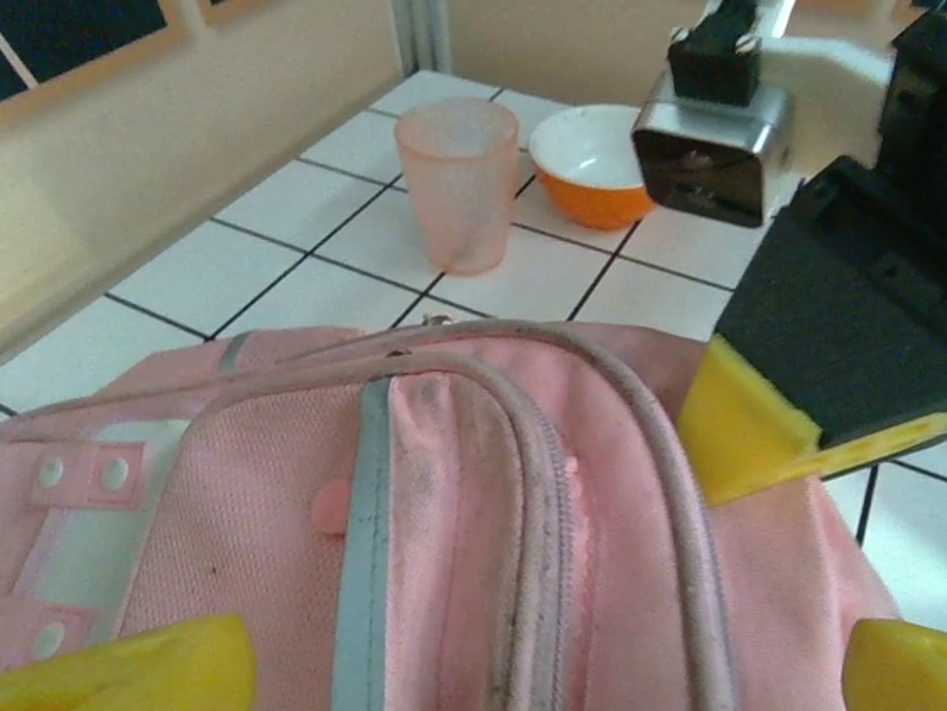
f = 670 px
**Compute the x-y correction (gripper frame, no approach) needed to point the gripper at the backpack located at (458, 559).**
1.9 cm to the left and 2.4 cm down

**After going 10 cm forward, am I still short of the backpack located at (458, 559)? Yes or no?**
No

